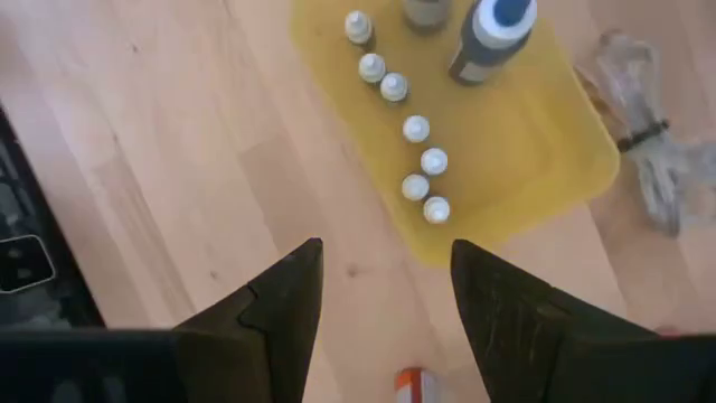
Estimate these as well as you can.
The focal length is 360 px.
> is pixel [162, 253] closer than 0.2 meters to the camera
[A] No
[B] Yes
[A] No
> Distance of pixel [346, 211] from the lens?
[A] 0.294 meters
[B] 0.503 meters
[A] 0.294 meters
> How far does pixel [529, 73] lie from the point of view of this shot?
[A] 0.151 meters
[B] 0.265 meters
[B] 0.265 meters
